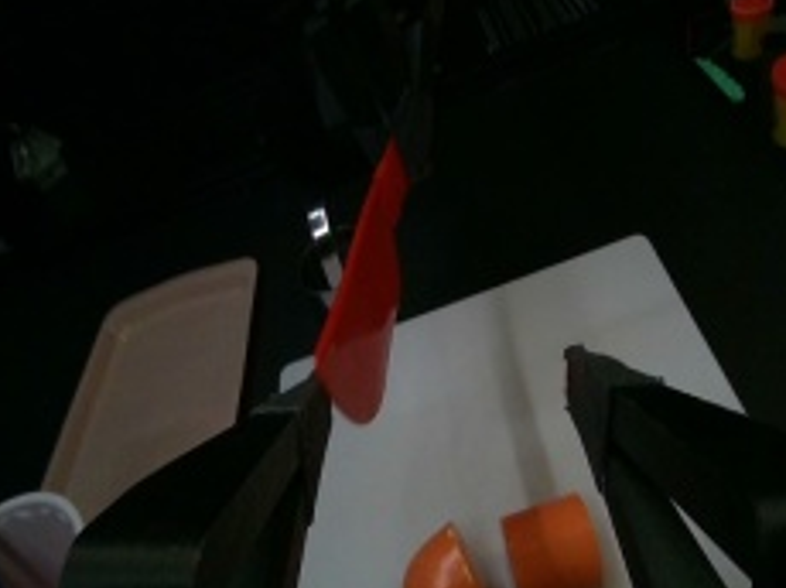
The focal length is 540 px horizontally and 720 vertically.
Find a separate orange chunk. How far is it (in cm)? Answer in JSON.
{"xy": [555, 552], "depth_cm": 25.6}
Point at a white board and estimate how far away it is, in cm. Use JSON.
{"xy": [644, 323], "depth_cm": 36.3}
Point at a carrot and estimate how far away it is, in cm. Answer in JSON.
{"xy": [463, 579], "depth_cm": 25.5}
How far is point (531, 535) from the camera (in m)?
0.26
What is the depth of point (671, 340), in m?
0.35
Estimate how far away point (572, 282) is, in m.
0.40
